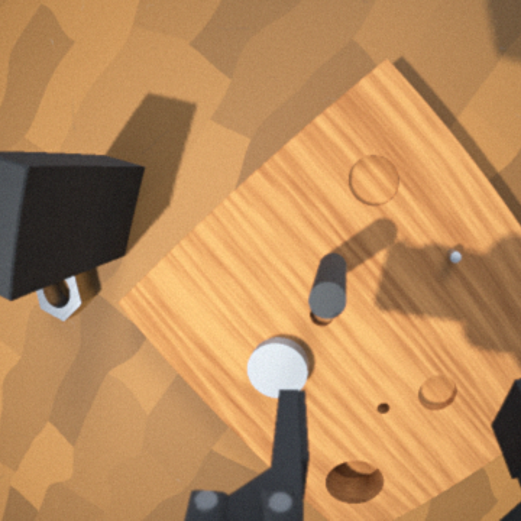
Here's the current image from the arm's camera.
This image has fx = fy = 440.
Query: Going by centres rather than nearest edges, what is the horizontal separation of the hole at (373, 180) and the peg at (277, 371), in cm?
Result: 9.7
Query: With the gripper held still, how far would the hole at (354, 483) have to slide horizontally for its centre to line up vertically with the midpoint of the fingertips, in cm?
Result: 9.5
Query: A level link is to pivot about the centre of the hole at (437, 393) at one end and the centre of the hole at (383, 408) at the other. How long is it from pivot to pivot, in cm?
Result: 2.8
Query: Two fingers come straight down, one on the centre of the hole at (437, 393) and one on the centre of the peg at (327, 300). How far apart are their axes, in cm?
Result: 8.2
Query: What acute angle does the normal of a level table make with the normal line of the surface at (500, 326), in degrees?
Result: 0
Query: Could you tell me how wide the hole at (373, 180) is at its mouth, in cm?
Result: 2.2
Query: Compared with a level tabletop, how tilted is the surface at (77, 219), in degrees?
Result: 90
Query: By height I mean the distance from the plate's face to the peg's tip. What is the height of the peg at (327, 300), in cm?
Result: 5.5
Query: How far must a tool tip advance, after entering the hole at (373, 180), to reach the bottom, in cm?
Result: 0.3
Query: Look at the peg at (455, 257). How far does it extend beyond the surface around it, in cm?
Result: 0.8
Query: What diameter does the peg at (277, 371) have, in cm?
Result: 2.8
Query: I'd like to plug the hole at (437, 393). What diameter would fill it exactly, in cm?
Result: 2.0
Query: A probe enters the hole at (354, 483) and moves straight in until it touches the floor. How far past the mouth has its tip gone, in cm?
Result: 2.4
